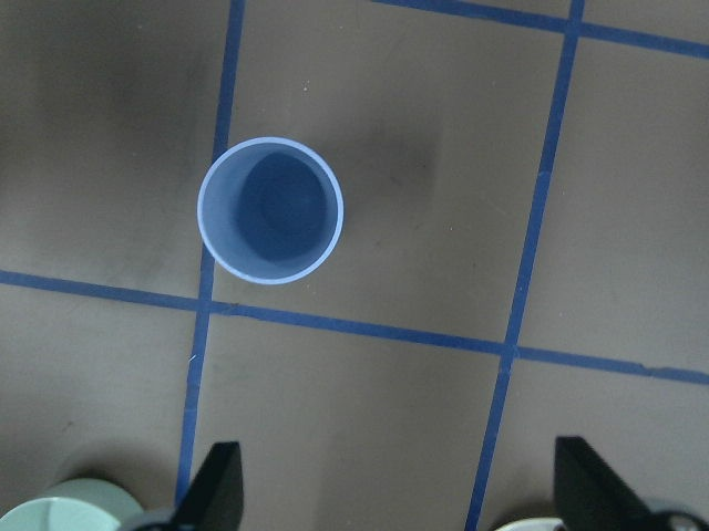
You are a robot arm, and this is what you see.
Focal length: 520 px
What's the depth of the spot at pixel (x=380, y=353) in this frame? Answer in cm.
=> Around 39.6cm
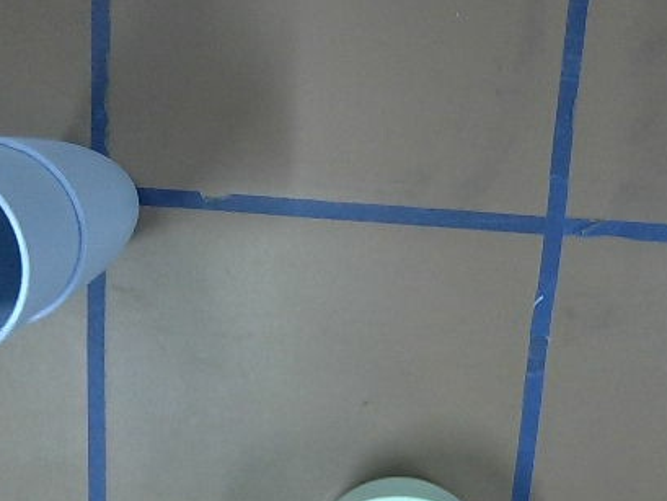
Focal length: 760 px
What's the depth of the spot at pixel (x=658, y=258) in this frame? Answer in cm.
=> Around 39.4cm
